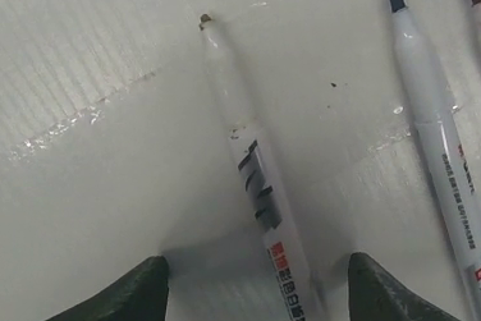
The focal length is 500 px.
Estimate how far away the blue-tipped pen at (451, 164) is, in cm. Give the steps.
Real span ≈ 1.0 cm
Opposite edges: (427, 171), (465, 161)
Span in the image = √((465 - 427)² + (171 - 161)²) = 39 px
Depth = focal length × real span / span in the image = 500 × 1.0 / 39 = 12.8 cm
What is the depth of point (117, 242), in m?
0.15
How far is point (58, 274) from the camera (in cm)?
14.9
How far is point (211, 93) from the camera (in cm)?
13.2
